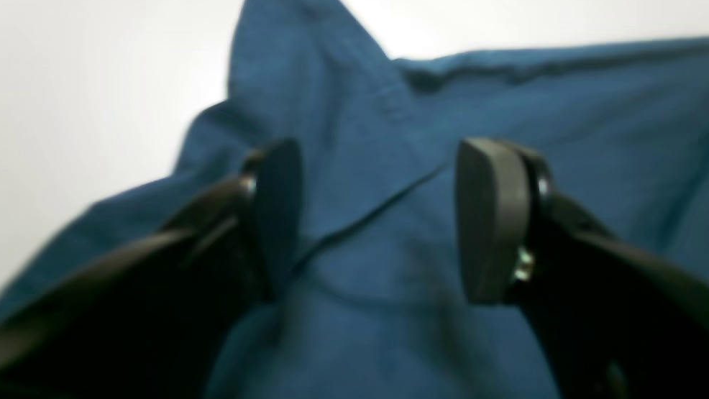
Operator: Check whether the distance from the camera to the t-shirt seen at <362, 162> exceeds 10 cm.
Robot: Yes.
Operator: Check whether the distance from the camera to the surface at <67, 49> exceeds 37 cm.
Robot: No.
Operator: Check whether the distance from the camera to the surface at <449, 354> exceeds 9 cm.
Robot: Yes.
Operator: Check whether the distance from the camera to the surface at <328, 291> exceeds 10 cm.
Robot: Yes.
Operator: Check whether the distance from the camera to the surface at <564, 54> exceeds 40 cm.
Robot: No.
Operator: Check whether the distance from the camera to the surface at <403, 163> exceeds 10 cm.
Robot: Yes.
